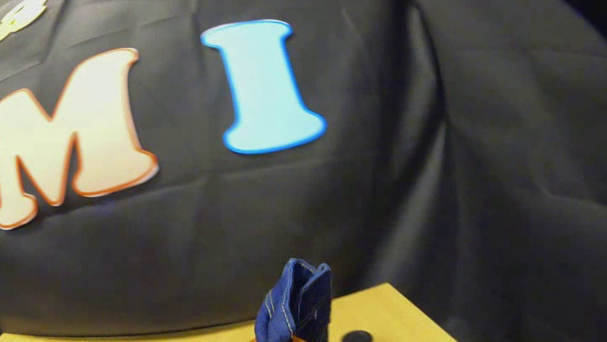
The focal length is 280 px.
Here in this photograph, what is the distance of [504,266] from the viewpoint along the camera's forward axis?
490 mm

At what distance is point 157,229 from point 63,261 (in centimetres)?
21.9

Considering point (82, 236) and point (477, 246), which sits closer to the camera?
point (82, 236)

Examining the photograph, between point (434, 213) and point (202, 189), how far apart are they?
1.724 feet

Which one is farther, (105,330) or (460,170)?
(460,170)

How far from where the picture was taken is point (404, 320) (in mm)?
384

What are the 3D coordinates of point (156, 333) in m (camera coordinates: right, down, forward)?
(-0.313, 0.378, 0.404)

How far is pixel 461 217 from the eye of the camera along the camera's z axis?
60.2cm

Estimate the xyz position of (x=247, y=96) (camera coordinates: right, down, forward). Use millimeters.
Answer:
(-93, -150, 446)

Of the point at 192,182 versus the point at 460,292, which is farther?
the point at 460,292

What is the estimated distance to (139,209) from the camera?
399mm

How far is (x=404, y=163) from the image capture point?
546 mm

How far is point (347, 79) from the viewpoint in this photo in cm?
48.5

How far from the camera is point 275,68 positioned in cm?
45.2

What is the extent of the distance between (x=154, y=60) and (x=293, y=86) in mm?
258

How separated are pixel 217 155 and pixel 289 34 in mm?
293

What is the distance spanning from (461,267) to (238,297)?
59.2 cm

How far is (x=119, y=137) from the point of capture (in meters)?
0.378

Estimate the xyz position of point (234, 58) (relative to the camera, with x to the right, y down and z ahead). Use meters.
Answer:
(-0.113, -0.234, 0.430)

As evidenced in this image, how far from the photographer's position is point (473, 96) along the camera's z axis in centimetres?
50.6

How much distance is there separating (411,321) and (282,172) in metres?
0.382
